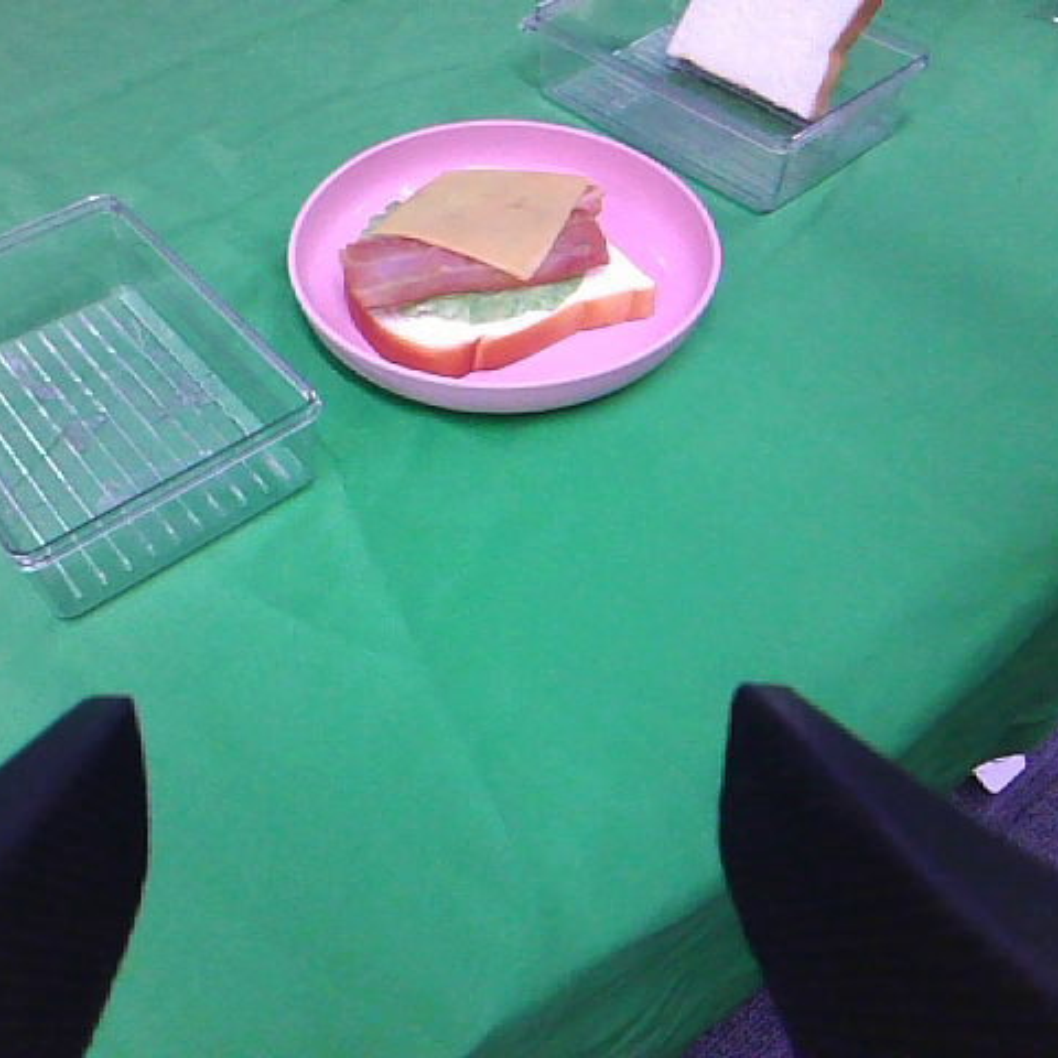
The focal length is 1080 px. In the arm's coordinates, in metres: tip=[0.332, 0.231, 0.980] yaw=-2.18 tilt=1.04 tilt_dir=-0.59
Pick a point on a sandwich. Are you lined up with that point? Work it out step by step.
Sandwich: at (490, 265)
Where the gripper would land if lowered vertically: below the picture
Error right in the picture: about 0.026 m
Error up in the picture: about 0.353 m
Picture right, in the arm's axes = (cos(yaw), sin(yaw)) = (cos(-2.18), sin(-2.18)) = (-0.572, -0.820)
Picture up, in the arm's axes = (-sin(yaw), cos(yaw)) = (0.820, -0.572)
Move = error right * picture right + error up * picture up = 0.026 * (-0.572, -0.820) + 0.353 * (0.820, -0.572) = (0.275, -0.223) m
New position = tip + move = (0.332, 0.231) + (0.275, -0.223) = (0.607, 0.008) m
Length of the move = sqrt(0.275^2 + (-0.223)^2) = 0.354 m
Lined up (within 0.02 m)? 0.354 >= 0.02, so no
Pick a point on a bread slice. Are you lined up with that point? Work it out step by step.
Bread slice: at (613, 292)
Where the gripper would land if lowered vertically: below the picture
Error right in the picture: about 0.084 m
Error up in the picture: about 0.346 m
Picture right, in the arm's axes = (cos(yaw), sin(yaw)) = (cos(-2.18), sin(-2.18)) = (-0.572, -0.820)
Picture up, in the arm's axes = (-sin(yaw), cos(yaw)) = (0.820, -0.572)
Move = error right * picture right + error up * picture up = 0.084 * (-0.572, -0.820) + 0.346 * (0.820, -0.572) = (0.236, -0.267) m
New position = tip + move = (0.332, 0.231) + (0.236, -0.267) = (0.568, -0.036) m
Length of the move = sqrt(0.236^2 + (-0.267)^2) = 0.356 m
Lined up (within 0.02 m)? 0.356 >= 0.02, so no
